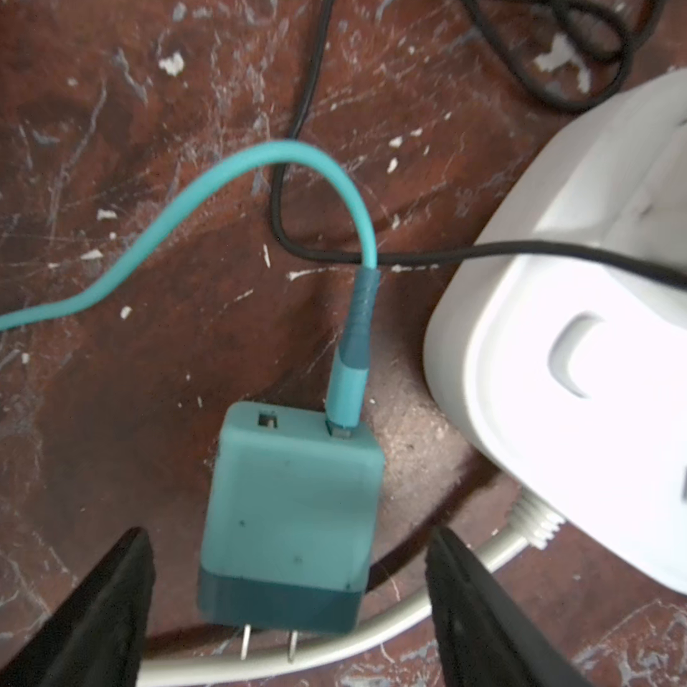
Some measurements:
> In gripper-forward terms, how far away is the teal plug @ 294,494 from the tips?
approximately 0.9cm
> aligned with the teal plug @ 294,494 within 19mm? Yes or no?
yes
